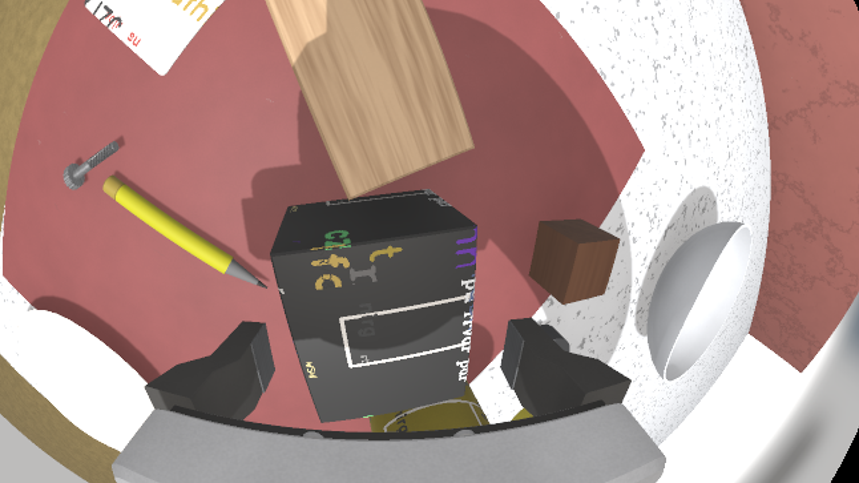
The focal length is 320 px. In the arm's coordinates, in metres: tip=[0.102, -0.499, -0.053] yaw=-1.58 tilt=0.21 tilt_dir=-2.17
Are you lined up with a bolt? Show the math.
Bolt: at (76, 173)
Where the gripper would land: (384, 342)
Gap right in the image ~ -0.162 m
Gap up in the image ~ 0.074 m
Image right, in the arm's axes = (cos(yaw), sin(yaw)) = (cos(-1.58), sin(-1.58)) = (-0.009, -1.000)
Image up, in the arm's axes = (-sin(yaw), cos(yaw)) = (1.000, -0.009)
Move = gap right * image right + gap up * image up = -0.162 * (-0.009, -1.000) + 0.074 * (1.000, -0.009) = (0.075, 0.161) m
Target = tip + move = (0.102, -0.499) + (0.075, 0.161) = (0.177, -0.338) m
Distance to move = sqrt(0.075**2 + 0.161**2) = 0.178 m
Lined up (within 0.02 m)? 0.178 >= 0.02, so no
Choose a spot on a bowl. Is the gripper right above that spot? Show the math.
Bowl: at (685, 292)
Where the gripper would land: (384, 342)
Gap right in the image ~ 0.251 m
Gap up in the image ~ -0.033 m, after correcting for the viewing angle (in raw pixels, the point is above the landing spot)
Image right, in the arm's axes = (cos(yaw), sin(yaw)) = (cos(-1.58), sin(-1.58)) = (-0.009, -1.000)
Image up, in the arm's axes = (-sin(yaw), cos(yaw)) = (1.000, -0.009)
Move = gap right * image right + gap up * image up = 0.251 * (-0.009, -1.000) + (-0.033) * (1.000, -0.009) = (-0.035, -0.251) m
Target = tip + move = (0.102, -0.499) + (-0.035, -0.251) = (0.067, -0.750) m
Distance to move = sqrt((-0.035)**2 + (-0.251)**2) = 0.253 m
Lined up (within 0.02 m)? 0.253 >= 0.02, so no
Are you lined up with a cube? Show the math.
Cube: at (573, 260)
Where the gripper would land: (384, 342)
Gap right in the image ~ 0.109 m
Gap up in the image ~ 0.012 m
Image right, in the arm's axes = (cos(yaw), sin(yaw)) = (cos(-1.58), sin(-1.58)) = (-0.009, -1.000)
Image up, in the arm's axes = (-sin(yaw), cos(yaw)) = (1.000, -0.009)
Move = gap right * image right + gap up * image up = 0.109 * (-0.009, -1.000) + 0.012 * (1.000, -0.009) = (0.011, -0.109) m
Target = tip + move = (0.102, -0.499) + (0.011, -0.109) = (0.113, -0.608) m
Distance to move = sqrt(0.011**2 + (-0.109)**2) = 0.110 m
Lined up (within 0.02 m)? 0.110 >= 0.02, so no
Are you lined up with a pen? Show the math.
Pen: at (176, 230)
Where the gripper would land: (384, 342)
Gap right in the image ~ -0.098 m
Gap up in the image ~ 0.036 m
Image right, in the arm's axes = (cos(yaw), sin(yaw)) = (cos(-1.58), sin(-1.58)) = (-0.009, -1.000)
Image up, in the arm's axes = (-sin(yaw), cos(yaw)) = (1.000, -0.009)
Move = gap right * image right + gap up * image up = -0.098 * (-0.009, -1.000) + 0.036 * (1.000, -0.009) = (0.037, 0.098) m
Target = tip + move = (0.102, -0.499) + (0.037, 0.098) = (0.139, -0.401) m
Distance to move = sqrt(0.037**2 + 0.098**2) = 0.105 m
Lined up (within 0.02 m)? 0.105 >= 0.02, so no
